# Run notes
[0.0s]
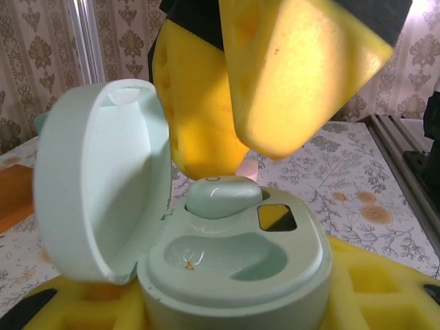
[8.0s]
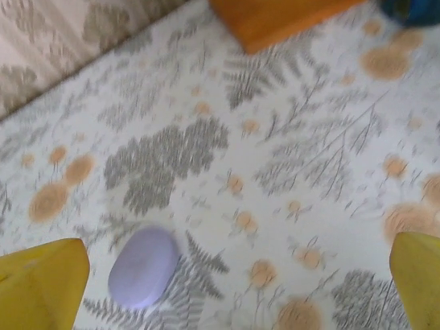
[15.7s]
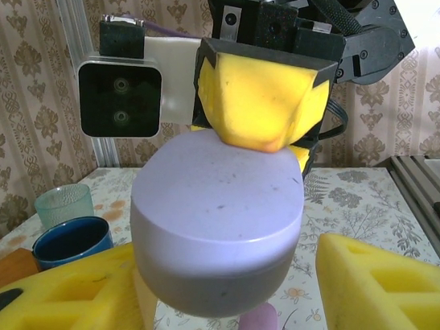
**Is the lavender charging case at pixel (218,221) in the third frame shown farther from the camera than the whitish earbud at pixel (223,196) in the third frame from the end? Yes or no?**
No.

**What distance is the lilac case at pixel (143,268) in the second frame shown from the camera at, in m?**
Approx. 0.229 m.

